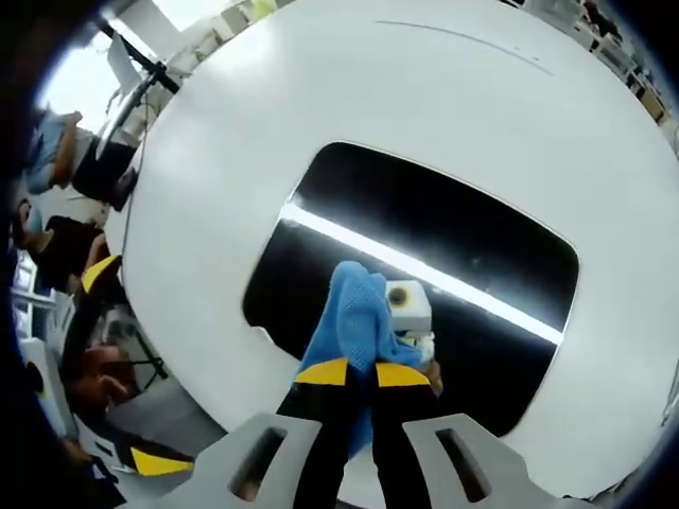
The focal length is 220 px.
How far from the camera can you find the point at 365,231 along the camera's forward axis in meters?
0.142

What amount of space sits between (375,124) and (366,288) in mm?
137

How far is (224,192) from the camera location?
182 mm

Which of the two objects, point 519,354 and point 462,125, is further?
point 462,125

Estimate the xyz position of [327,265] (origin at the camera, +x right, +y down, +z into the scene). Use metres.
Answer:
(-0.016, 0.004, 0.144)

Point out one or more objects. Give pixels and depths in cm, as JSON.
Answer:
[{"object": "cloth", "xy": [355, 318], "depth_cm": 10.7}]

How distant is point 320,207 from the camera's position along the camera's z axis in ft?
0.497

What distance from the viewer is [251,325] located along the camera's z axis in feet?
0.490

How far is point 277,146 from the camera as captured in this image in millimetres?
177

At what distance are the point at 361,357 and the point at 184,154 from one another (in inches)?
12.81

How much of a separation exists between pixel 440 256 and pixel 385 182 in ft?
0.200

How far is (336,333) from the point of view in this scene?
0.113m

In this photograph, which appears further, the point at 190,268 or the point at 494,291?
the point at 190,268

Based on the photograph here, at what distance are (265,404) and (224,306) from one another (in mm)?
87

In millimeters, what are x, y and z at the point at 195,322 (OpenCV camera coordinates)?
(-146, 59, 166)

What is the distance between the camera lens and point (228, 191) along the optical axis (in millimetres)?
181

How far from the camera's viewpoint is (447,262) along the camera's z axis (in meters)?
0.129

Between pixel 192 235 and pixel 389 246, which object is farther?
pixel 192 235
